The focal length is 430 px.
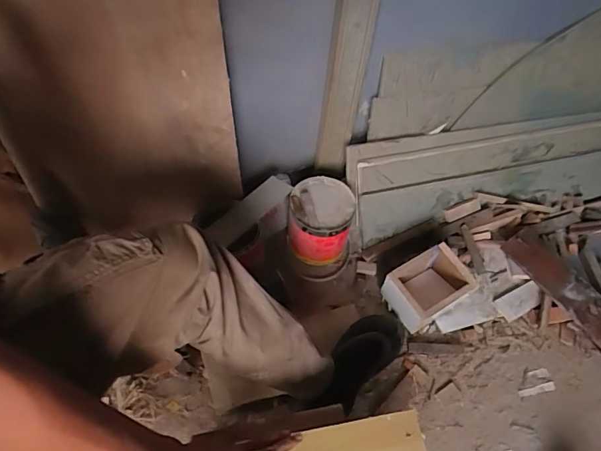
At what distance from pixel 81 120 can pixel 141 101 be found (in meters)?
0.107

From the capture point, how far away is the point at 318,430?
616 mm

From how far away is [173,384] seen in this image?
866 millimetres

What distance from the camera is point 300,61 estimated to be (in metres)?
0.933

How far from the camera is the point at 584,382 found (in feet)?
3.029

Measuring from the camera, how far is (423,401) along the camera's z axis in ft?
2.867

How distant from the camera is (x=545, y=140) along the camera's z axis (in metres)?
1.157

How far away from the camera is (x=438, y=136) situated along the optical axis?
3.534 feet

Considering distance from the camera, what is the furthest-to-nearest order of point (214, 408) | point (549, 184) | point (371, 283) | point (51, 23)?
point (549, 184), point (371, 283), point (214, 408), point (51, 23)

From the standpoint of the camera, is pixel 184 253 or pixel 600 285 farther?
pixel 600 285

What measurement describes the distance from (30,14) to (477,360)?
102.3 cm

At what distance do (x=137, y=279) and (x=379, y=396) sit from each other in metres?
0.598

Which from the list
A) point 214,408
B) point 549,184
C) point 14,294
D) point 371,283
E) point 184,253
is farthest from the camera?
point 549,184

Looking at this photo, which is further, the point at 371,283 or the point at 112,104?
the point at 371,283

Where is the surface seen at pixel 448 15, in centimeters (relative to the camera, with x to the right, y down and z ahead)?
(32.8, -46.4, 93.8)

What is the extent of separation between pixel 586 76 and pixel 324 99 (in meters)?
0.743

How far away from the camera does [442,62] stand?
0.998 m

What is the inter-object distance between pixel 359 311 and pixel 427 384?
0.690 feet

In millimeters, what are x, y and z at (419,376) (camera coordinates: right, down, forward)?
(255, 320, 904)

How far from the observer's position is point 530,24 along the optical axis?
102.8 cm

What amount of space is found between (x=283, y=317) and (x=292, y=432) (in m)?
0.167

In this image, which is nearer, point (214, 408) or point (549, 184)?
point (214, 408)

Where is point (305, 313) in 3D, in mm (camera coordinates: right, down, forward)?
(13, 200, 980)
